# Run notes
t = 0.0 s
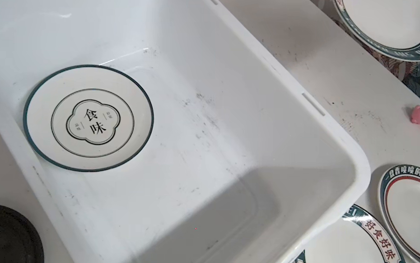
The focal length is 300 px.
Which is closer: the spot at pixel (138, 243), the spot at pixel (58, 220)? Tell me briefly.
The spot at pixel (58, 220) is nearer the lens.
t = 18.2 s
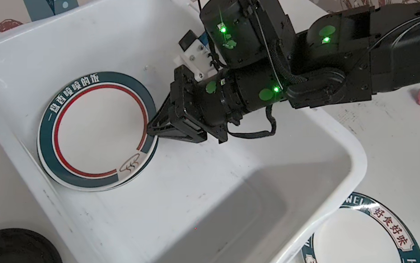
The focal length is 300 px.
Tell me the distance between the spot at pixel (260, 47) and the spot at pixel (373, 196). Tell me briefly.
Roughly 345 mm in a straight line.
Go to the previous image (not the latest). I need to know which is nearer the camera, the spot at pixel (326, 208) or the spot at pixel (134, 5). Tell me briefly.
It's the spot at pixel (326, 208).
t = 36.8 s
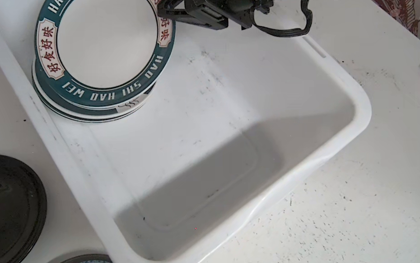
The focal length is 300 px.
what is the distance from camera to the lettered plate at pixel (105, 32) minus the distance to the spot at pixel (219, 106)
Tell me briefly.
Just about -89 mm.
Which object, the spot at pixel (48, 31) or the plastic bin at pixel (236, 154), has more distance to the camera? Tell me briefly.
The plastic bin at pixel (236, 154) is deeper.
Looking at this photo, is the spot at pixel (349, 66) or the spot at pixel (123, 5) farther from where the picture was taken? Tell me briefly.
The spot at pixel (349, 66) is further.
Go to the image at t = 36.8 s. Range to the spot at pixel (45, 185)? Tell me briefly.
Roughly 382 mm.
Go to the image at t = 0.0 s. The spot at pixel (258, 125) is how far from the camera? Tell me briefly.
The camera is 456 mm from the spot at pixel (258, 125).
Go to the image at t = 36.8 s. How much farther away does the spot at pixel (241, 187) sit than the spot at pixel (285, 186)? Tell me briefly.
Something like 145 mm.
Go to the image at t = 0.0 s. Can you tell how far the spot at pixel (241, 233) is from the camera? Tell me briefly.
Approximately 426 mm.
